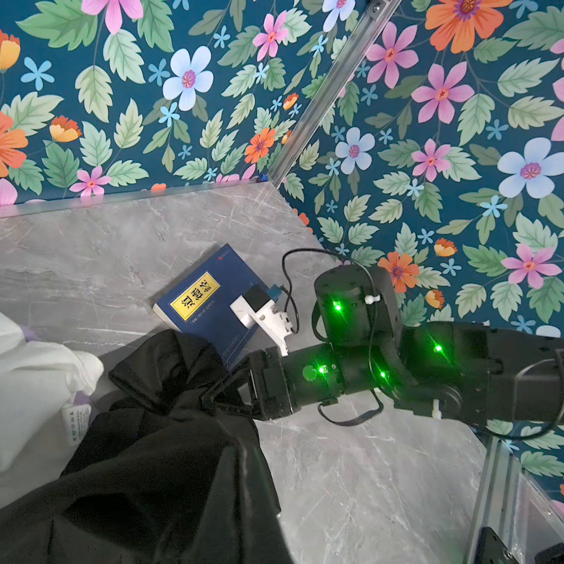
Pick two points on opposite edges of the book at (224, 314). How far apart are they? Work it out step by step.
Actual span ~ 13.0 cm
Endpoints: (187, 274), (248, 339)
Apparent span = sqrt((248 - 187)**2 + (339 - 274)**2) = 89 px
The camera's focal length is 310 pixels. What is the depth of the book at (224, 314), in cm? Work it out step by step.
Depth = focal length * actual span / apparent span = 310 * 13.0 / 89 = 45.3 cm
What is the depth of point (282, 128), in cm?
70.3
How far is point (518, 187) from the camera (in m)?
0.527
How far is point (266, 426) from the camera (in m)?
0.417
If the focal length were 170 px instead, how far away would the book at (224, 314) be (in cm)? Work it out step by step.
Depth = focal length * actual span / apparent span = 170 * 13.0 / 89 = 24.8 cm
